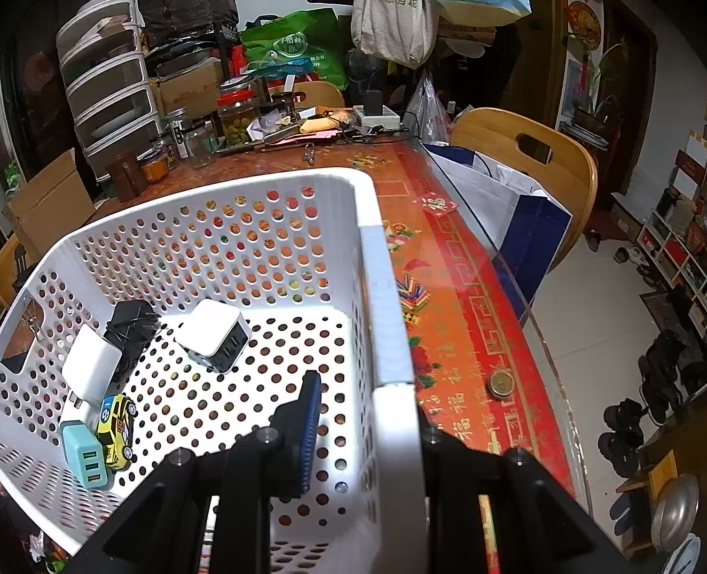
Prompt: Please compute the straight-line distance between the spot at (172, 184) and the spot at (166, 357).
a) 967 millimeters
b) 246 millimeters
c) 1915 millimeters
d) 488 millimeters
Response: d

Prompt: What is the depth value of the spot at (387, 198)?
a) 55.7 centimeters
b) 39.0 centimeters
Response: b

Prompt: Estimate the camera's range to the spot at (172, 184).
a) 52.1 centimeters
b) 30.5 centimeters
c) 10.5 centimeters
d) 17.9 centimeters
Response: a

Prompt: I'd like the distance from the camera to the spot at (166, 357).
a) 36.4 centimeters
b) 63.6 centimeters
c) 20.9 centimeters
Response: c

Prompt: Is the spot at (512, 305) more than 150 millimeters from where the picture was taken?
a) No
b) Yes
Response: b

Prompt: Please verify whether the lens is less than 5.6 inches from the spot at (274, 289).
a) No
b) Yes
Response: a

